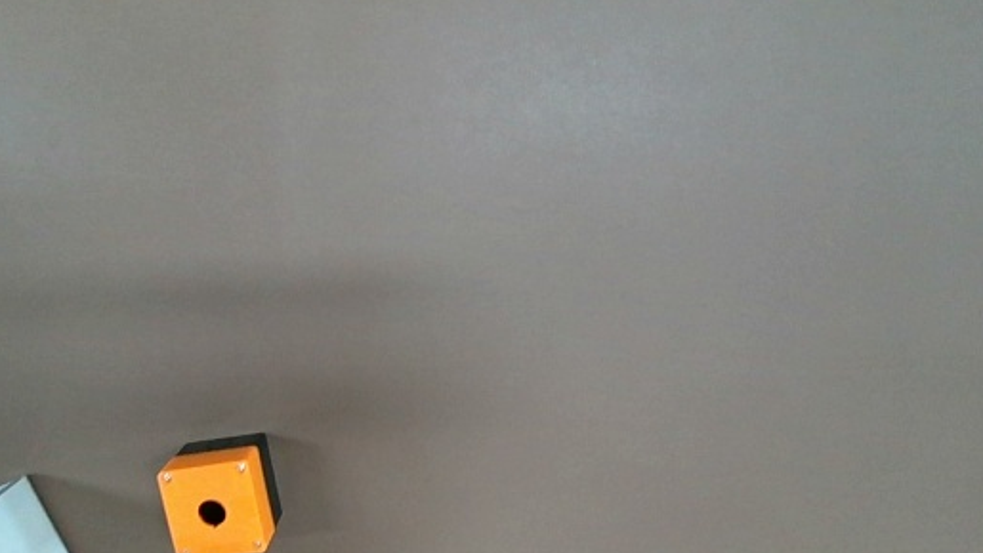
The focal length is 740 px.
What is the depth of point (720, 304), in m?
0.60
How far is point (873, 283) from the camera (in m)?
0.60
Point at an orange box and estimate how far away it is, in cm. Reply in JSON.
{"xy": [216, 489], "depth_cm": 57.2}
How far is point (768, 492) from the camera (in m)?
0.64
